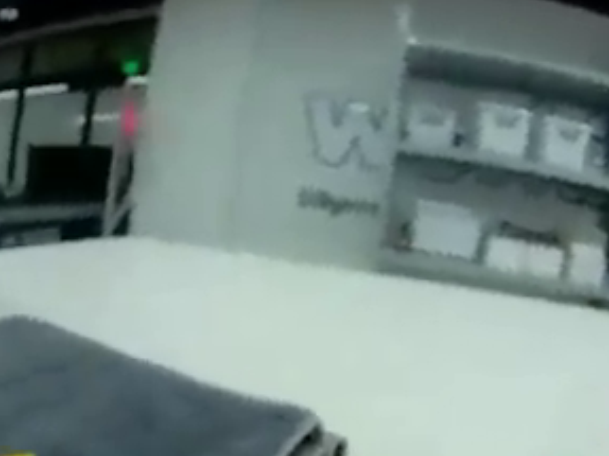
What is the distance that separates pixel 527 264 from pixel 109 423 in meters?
2.471

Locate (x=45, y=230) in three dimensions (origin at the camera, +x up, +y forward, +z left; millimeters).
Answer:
(13, 2324, 1506)

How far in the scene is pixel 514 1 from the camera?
2.595m

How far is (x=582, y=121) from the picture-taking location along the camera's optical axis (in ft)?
8.109

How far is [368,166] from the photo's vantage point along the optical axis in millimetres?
2812

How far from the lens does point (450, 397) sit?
39.3 centimetres

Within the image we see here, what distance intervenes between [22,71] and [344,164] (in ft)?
11.604

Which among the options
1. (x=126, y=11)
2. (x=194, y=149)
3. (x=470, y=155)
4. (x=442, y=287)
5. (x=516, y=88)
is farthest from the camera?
(x=126, y=11)

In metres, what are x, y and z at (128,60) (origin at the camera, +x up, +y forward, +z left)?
(1.534, 3.625, 1.545)

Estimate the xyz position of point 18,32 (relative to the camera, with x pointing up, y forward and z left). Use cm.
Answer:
(216.3, 375.1, 297.6)

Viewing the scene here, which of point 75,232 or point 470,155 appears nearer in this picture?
point 470,155

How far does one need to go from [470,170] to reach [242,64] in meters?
1.583

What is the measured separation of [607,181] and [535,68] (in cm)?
68.6

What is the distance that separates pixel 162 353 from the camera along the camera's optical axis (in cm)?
41.9

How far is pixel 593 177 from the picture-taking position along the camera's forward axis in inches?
75.65

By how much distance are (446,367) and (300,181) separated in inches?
96.82

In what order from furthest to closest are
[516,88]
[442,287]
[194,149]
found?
[194,149] > [516,88] > [442,287]

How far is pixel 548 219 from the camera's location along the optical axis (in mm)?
2570

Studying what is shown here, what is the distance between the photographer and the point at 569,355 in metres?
0.571

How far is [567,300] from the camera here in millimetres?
2517

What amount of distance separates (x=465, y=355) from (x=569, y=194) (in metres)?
2.533

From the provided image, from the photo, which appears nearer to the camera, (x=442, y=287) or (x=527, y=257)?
(x=442, y=287)

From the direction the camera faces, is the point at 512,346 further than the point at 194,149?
No
